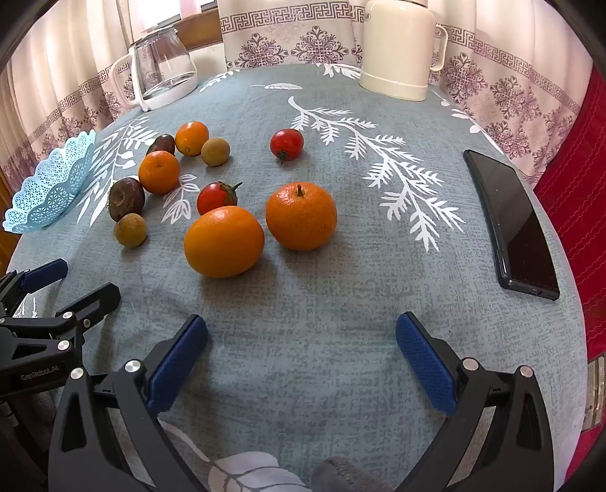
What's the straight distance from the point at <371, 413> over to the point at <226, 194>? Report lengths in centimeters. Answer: ~14.9 centimeters
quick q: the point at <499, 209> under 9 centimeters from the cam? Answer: nope
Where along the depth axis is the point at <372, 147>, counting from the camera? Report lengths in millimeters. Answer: ~198 millimeters
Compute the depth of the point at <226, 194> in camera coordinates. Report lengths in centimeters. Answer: ~14.4 centimeters
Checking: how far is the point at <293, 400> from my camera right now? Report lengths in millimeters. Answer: ~88 millimeters
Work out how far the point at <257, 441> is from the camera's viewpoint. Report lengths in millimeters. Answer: ~75 millimeters
